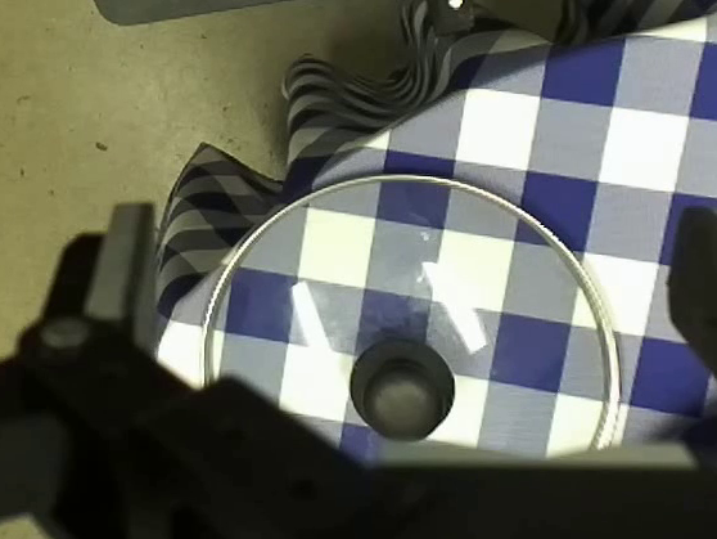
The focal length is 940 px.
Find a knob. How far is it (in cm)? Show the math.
Location: (402, 389)
Edges: (365, 351), (438, 425)
Size in the image = √((438 - 365)² + (425 - 351)²) = 104 px
True size ≈ 6.2 cm
Depth = focal length × true size / size in the image = 940 × 6.2 / 104 = 56.0 cm
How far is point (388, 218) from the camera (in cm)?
57.3
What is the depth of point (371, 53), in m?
1.408
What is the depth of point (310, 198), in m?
0.581
